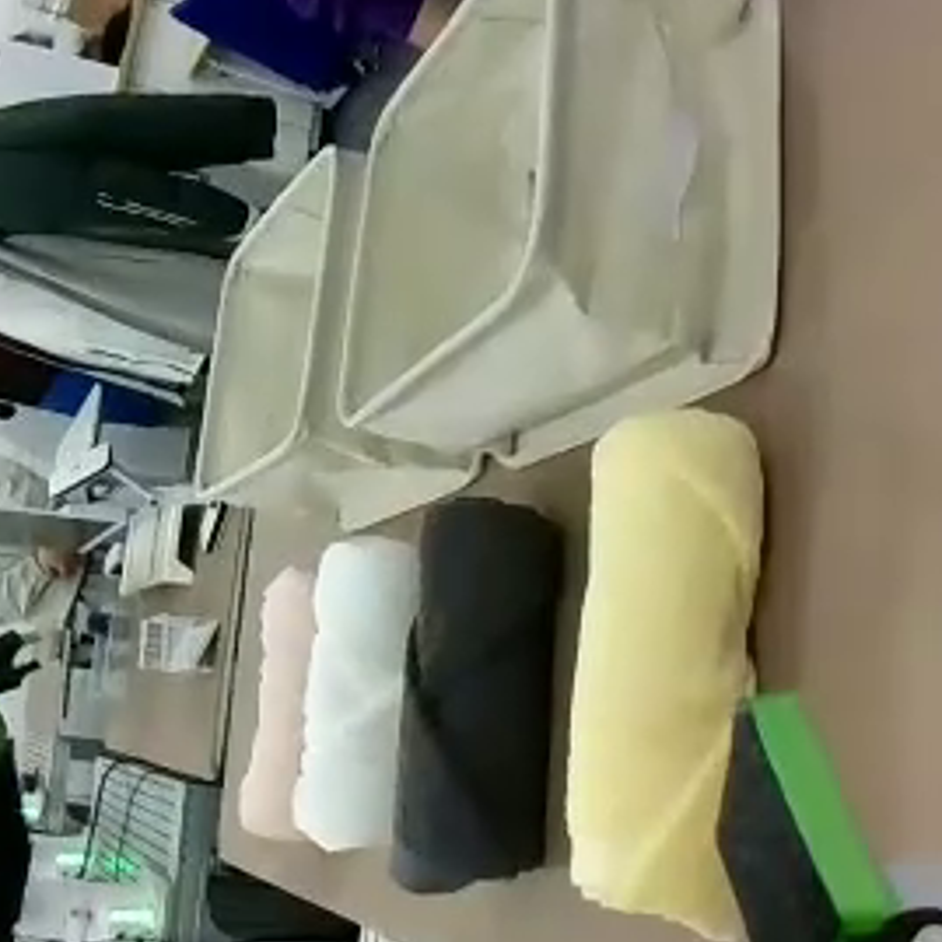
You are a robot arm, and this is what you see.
How much jaw opening does the yellow towel at x=660, y=681 require in metres? 0.076
So how far away from us is the yellow towel at x=660, y=681 in this picture in metres? 0.507
what depth is the dark grey towel at x=481, y=646 at
Report lengths in metres. 0.676
